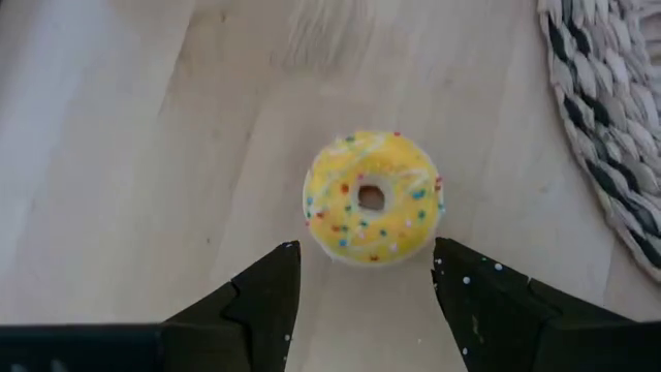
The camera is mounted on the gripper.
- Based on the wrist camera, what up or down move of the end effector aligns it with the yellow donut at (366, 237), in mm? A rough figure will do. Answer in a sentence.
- The TCP, moving up or down in the tool frame to center on the yellow donut, needs to go 5 mm up.
